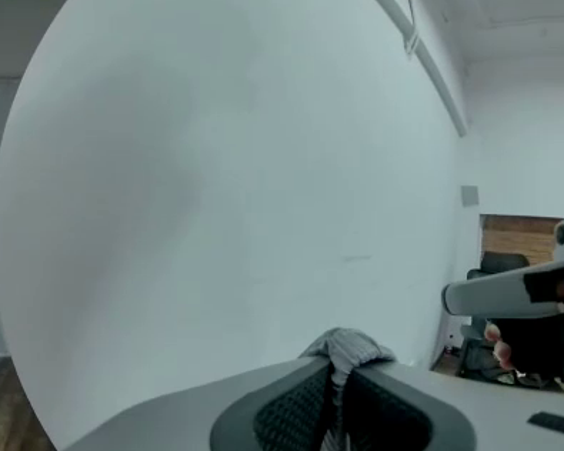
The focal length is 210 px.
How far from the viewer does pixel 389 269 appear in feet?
2.183

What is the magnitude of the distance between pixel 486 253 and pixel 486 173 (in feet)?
2.878

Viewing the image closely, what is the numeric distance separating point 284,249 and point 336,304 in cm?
21.8

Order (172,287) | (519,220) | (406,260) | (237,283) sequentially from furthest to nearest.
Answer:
(519,220), (406,260), (237,283), (172,287)

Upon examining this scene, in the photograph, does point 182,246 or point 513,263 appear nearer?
point 182,246

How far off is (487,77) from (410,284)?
2.343m

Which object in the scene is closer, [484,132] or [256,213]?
[256,213]

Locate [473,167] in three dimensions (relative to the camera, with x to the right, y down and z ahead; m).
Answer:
(1.687, -0.602, 1.476)

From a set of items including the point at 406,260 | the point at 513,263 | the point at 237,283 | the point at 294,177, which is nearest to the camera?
the point at 237,283

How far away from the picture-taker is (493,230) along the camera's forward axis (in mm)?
1418

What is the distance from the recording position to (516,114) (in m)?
1.156

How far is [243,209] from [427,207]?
36.97 inches

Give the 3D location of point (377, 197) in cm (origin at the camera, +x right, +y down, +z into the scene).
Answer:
(28.5, -9.1, 61.3)

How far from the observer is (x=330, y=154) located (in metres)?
0.492

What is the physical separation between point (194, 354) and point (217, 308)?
0.277 feet

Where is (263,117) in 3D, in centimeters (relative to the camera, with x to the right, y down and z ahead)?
(-3.9, -19.8, 39.2)

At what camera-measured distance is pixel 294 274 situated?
1.417 ft

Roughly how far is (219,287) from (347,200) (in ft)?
1.188

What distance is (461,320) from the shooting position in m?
1.385

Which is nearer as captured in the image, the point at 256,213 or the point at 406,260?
the point at 256,213

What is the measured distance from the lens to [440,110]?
1.092 metres

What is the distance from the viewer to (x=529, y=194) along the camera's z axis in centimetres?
109.4

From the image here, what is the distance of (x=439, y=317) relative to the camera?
1170 millimetres
